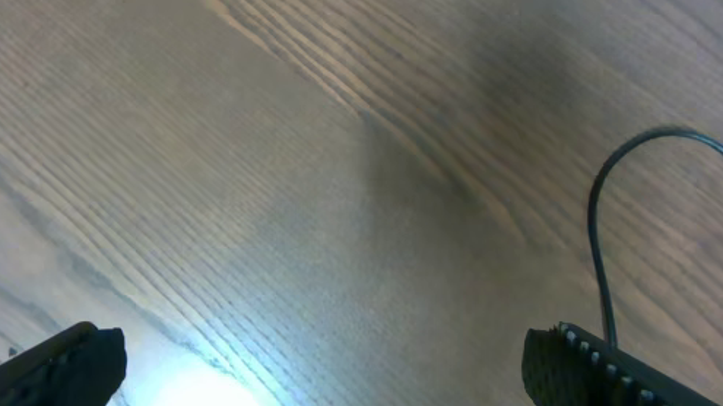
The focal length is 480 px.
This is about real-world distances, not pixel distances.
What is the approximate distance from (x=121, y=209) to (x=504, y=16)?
301 millimetres

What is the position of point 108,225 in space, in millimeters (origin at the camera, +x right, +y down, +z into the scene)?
(-170, 15, 307)

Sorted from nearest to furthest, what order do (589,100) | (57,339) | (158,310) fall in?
1. (57,339)
2. (158,310)
3. (589,100)

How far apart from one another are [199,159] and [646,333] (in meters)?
0.312

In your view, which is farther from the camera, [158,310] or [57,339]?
[158,310]

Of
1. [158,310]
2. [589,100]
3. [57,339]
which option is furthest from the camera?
[589,100]

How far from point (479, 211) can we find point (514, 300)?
0.061 metres

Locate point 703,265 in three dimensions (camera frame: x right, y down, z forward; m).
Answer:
(0.221, 0.040, 0.325)

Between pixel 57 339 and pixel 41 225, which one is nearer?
pixel 57 339

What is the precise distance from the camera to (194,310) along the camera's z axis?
0.990 ft

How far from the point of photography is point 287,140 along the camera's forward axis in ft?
1.057

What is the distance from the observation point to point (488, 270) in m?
0.316

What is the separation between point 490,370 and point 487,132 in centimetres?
15.5

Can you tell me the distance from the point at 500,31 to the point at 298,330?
0.823 feet

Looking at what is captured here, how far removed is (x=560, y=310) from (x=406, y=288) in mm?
99

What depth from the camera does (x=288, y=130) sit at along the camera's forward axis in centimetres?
32.3

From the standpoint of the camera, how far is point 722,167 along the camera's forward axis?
33.6cm

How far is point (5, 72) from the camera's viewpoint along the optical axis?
0.319 meters

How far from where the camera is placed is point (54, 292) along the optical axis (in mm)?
298

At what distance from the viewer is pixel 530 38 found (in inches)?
13.52

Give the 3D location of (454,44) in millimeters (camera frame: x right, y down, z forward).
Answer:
(66, -113, 340)

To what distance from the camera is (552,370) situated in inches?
3.99

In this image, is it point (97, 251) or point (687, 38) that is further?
point (687, 38)
